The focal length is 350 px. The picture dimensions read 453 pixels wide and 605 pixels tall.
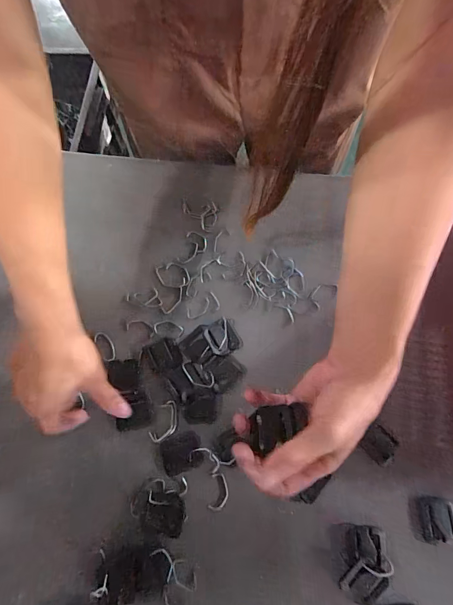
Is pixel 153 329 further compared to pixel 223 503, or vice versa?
pixel 153 329

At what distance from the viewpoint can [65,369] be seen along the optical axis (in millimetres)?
305

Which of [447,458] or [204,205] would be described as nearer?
[447,458]

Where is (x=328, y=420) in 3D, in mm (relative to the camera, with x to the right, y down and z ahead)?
(72, 82, 248)

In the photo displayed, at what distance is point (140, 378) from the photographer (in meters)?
0.383

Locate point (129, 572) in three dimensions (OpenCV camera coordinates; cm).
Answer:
(-8.9, 24.7, 32.6)

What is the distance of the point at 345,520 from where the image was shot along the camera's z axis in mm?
345

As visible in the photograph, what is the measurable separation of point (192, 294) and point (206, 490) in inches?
8.15

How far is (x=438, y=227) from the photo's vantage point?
0.829ft

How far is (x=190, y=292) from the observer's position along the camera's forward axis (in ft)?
1.374

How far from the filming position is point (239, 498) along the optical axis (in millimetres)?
349

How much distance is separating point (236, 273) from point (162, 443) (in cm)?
20.4

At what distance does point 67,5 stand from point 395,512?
61.3 centimetres

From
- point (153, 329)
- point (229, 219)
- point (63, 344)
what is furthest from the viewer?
point (229, 219)

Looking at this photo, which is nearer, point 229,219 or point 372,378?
point 372,378

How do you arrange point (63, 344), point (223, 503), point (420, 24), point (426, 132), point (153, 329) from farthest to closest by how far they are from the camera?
point (153, 329)
point (223, 503)
point (63, 344)
point (426, 132)
point (420, 24)

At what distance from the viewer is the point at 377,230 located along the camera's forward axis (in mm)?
265

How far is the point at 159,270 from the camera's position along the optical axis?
0.427 metres

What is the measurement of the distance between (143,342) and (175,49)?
30.3cm

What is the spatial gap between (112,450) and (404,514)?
293mm

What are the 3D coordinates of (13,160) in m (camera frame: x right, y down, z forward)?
(-0.151, -0.101, 0.252)

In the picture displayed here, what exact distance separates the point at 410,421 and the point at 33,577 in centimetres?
39.9

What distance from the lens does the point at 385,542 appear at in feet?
1.098
